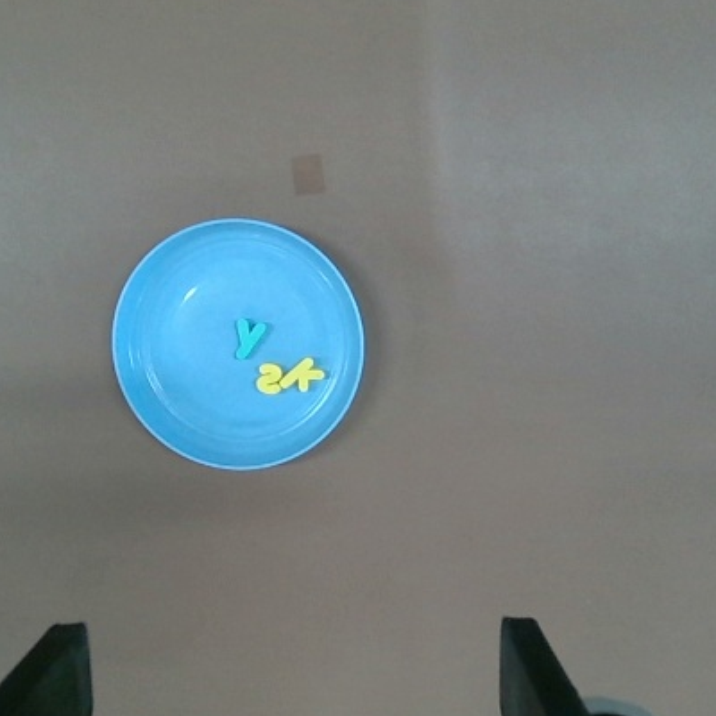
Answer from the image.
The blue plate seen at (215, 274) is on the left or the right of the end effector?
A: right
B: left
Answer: B
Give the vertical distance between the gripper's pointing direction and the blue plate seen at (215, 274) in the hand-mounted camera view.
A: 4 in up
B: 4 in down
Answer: A
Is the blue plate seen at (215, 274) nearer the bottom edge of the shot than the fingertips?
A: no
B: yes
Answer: A
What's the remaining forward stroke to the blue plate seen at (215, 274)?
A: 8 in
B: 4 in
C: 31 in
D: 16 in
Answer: D
